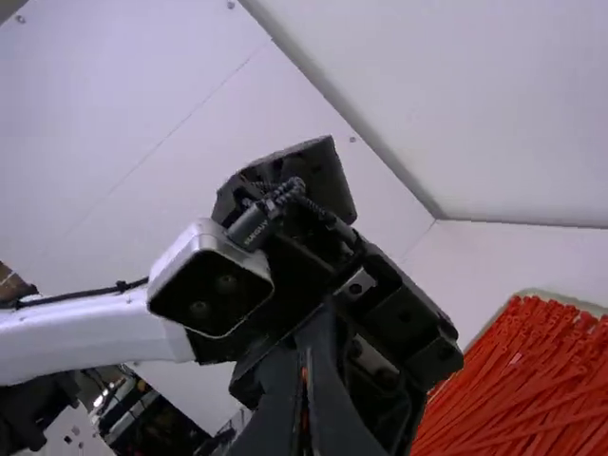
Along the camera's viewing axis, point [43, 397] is 338 mm out.
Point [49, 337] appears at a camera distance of 281 mm.
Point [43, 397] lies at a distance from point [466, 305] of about 599 mm.
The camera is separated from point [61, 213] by 813 mm.
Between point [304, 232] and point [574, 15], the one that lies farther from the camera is point [574, 15].
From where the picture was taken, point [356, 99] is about 877 mm away.
